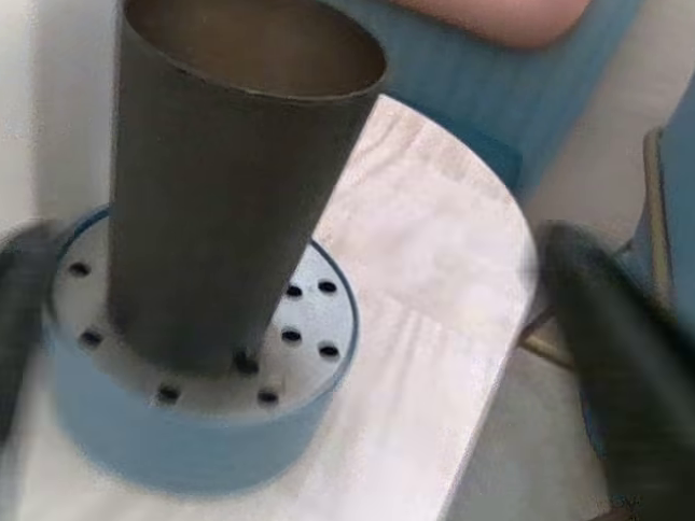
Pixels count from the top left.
Prompt: Of the cup at pixel (230,175) and the point at (574,336), which is a longer way from the camera?
Response: cup at pixel (230,175)

Prompt: 30 centimeters — is the point at (319,17) closer than that to the camera?
Response: Yes

Prompt: Looking at this photo, is the point at (495,129) or the point at (502,281) farther from where the picture was taken?
Response: point at (495,129)

